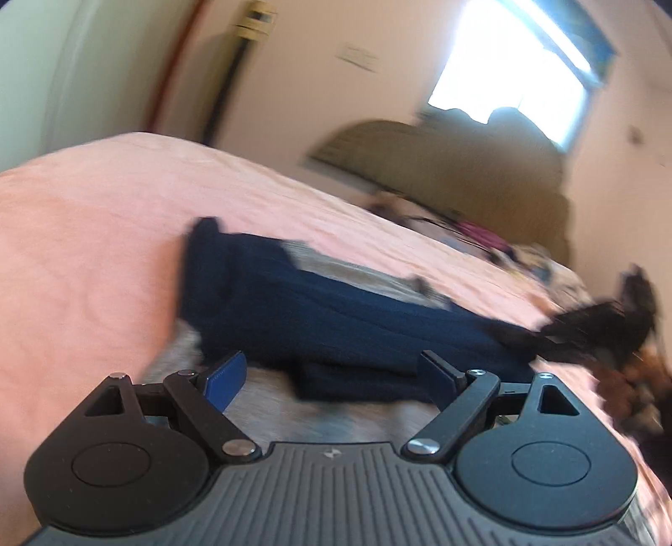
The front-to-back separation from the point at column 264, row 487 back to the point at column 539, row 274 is 127 cm.
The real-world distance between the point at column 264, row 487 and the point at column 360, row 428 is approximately 14 cm.
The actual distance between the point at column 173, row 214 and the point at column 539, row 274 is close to 157 cm.
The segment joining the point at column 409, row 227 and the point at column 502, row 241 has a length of 77 cm.
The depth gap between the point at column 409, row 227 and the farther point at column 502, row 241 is 41 cm.
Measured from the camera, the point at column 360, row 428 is 18 cm away.
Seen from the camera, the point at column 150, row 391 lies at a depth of 8 cm.
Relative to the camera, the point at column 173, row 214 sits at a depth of 30 cm.
